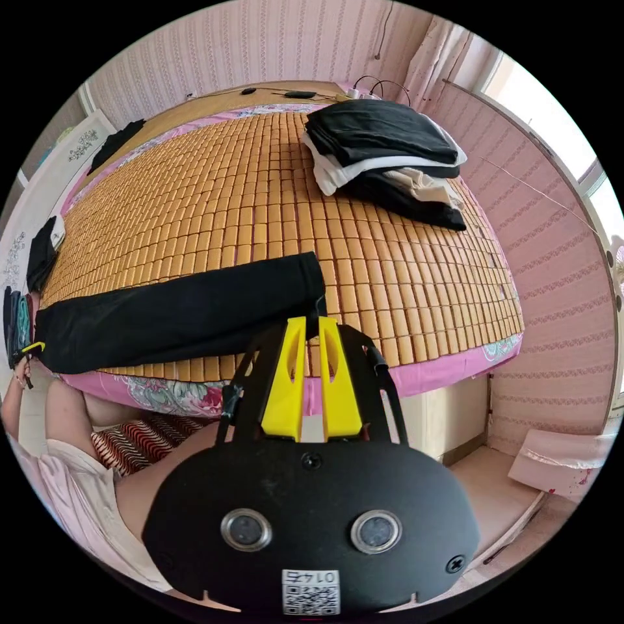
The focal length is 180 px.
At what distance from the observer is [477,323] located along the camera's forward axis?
0.887 ft

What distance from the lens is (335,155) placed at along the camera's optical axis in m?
0.230

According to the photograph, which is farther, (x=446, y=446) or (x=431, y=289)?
(x=446, y=446)

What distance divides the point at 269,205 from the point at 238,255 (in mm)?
114

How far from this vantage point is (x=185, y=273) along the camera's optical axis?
0.823 feet

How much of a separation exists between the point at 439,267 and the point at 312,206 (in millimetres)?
257

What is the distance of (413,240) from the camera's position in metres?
0.294

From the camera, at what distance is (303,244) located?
0.270 metres

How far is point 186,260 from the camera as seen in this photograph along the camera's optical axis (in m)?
0.256

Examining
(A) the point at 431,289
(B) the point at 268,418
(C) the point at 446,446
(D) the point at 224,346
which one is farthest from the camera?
(C) the point at 446,446

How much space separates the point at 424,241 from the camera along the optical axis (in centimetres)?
29.7

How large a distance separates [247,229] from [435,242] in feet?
1.156

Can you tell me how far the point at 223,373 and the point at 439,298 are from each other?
36.2cm

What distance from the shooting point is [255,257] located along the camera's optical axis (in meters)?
0.263

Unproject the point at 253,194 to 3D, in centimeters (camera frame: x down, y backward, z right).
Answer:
(-23.9, -29.1, -11.6)

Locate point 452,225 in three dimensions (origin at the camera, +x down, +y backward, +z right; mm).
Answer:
(-202, -297, 300)

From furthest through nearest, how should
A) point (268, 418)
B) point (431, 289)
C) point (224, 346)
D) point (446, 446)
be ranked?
point (446, 446) → point (431, 289) → point (224, 346) → point (268, 418)

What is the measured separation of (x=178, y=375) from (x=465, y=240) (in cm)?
61.4

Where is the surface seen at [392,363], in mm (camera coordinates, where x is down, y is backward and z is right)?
(62, -242, 112)

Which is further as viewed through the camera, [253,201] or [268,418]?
[253,201]

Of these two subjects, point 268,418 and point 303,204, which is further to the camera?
point 303,204

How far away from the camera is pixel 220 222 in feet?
0.896

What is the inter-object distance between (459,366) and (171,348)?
462 mm
